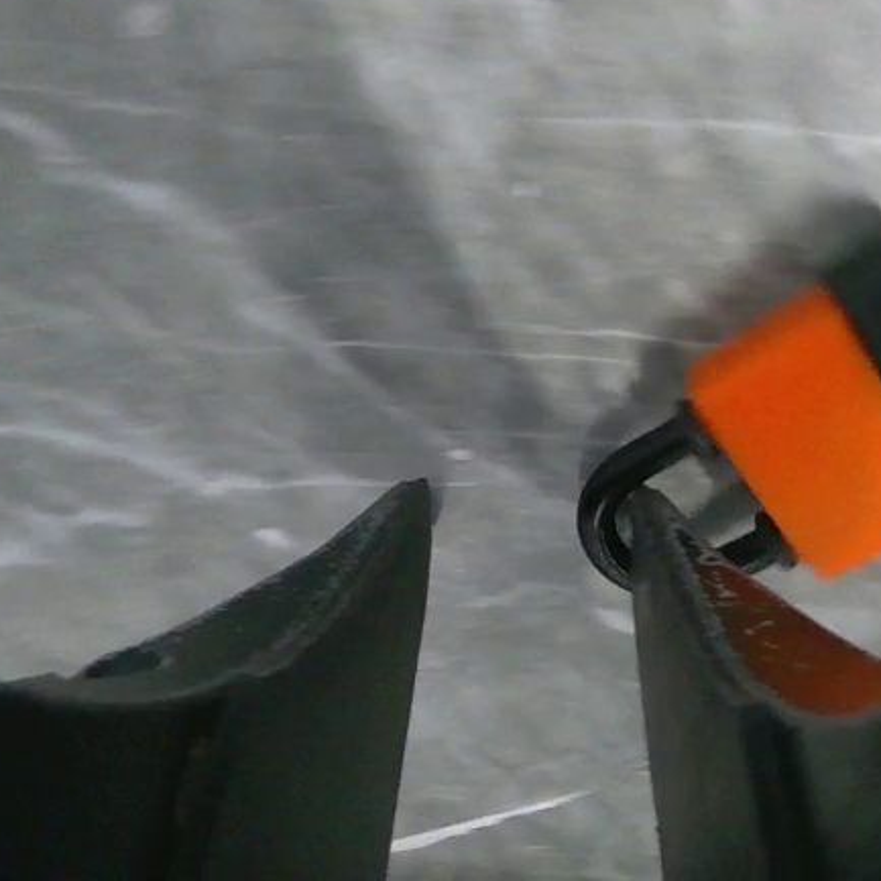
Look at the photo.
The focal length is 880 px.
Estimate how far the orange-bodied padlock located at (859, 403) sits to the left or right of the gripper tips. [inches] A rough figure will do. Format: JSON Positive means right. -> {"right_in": 2}
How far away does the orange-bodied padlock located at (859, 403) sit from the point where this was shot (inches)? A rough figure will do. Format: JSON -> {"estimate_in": 5}
